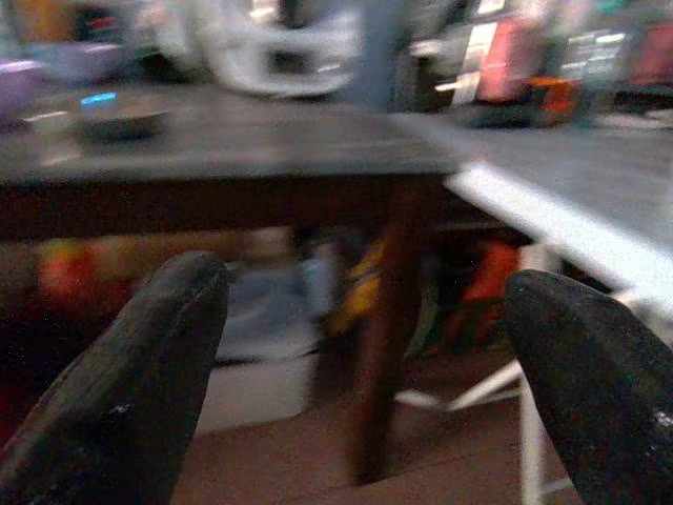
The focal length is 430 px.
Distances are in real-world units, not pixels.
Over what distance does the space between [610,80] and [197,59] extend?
0.876m

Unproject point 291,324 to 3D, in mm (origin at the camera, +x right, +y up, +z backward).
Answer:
(-102, -161, -924)

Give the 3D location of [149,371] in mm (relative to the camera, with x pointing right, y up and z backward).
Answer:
(-28, -18, -63)

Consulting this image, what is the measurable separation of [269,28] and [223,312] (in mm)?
842

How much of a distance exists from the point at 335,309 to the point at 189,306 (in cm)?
97.9

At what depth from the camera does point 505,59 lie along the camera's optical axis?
0.772 metres

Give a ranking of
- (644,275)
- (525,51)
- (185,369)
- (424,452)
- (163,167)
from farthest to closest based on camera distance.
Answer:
(424,452) > (525,51) > (163,167) > (644,275) > (185,369)

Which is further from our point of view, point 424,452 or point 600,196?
point 424,452

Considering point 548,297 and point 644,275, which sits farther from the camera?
point 644,275

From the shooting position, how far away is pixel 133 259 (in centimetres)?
93.9

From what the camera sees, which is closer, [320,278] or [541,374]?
[541,374]

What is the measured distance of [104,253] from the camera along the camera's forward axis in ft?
3.005

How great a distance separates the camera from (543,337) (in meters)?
0.085

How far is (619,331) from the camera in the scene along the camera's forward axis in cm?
7.0

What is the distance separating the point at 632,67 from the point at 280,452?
116.4cm

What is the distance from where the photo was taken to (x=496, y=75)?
2.570 feet

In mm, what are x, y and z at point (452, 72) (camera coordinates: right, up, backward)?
(237, 371, -883)

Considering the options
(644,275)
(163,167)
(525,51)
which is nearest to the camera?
(644,275)

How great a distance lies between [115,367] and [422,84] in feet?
3.224

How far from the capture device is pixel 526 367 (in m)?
0.091

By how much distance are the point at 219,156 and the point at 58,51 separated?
598 mm

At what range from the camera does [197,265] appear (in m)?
0.088

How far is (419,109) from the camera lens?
96.8 cm
